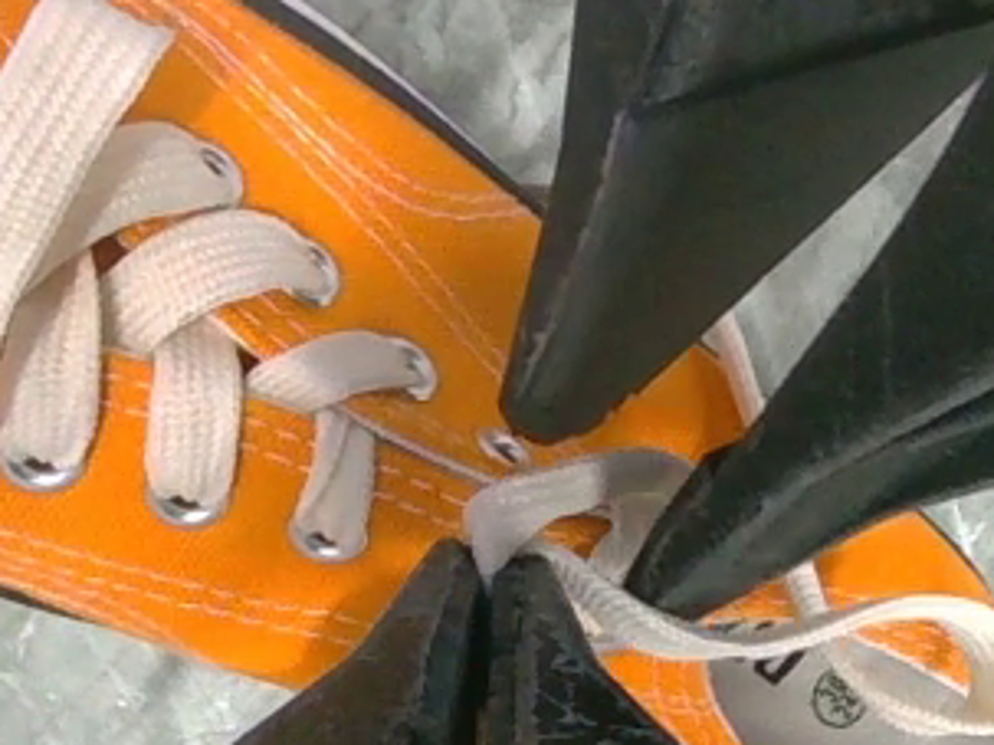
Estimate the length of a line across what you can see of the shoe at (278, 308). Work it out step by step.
True size ≈ 7.8 cm
Edges: (120, 627), (395, 75)
Size in pixels = √((395 - 120)² + (627 - 75)²) = 617 px
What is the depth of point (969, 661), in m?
0.201
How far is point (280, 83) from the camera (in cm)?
17.5
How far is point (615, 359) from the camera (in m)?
0.154
